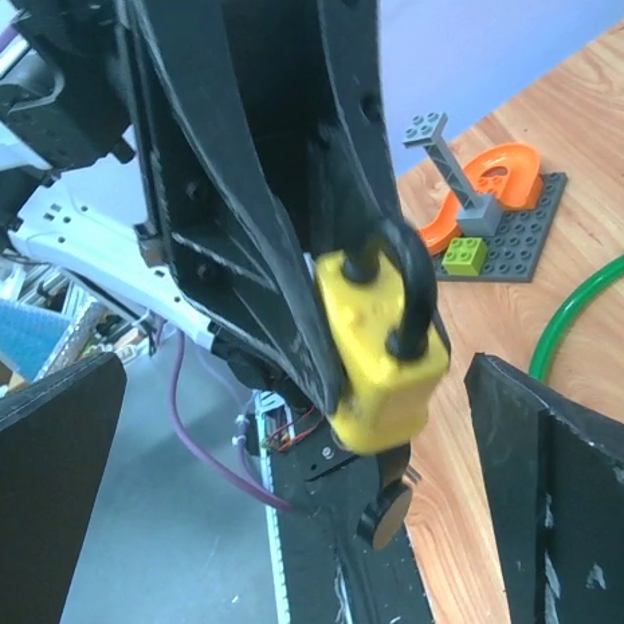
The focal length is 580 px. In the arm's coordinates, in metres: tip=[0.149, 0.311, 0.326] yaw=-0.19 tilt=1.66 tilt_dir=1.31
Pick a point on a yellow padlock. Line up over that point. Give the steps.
Yellow padlock: pixel (377, 419)
Going straight down, the gripper lands at: (310, 387)
Error right in the picture: about 0.014 m
Error up in the picture: about -0.010 m
Picture right, in the arm's axes = (cos(yaw), sin(yaw)) = (cos(-0.19), sin(-0.19)) = (0.982, -0.189)
Picture up, in the arm's axes = (-sin(yaw), cos(yaw)) = (0.189, 0.982)
Move = error right * picture right + error up * picture up = 0.014 * (0.982, -0.189) + (-0.010) * (0.189, 0.982) = (0.012, -0.012) m
New position = tip + move = (0.149, 0.311) + (0.012, -0.012) = (0.161, 0.299) m
Distance to move = sqrt(0.012^2 + (-0.012)^2) = 0.017 m
Already lined up (within 0.02 m)? 0.017 < 0.02, so yes
